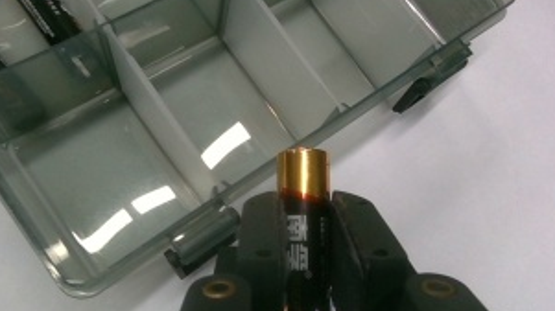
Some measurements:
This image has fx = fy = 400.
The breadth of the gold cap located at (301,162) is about 1.2 centimetres.
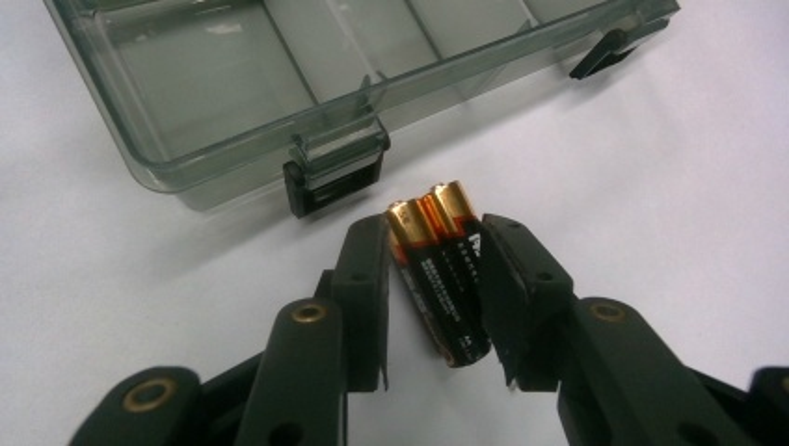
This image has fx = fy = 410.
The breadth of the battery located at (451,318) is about 1.4 centimetres.
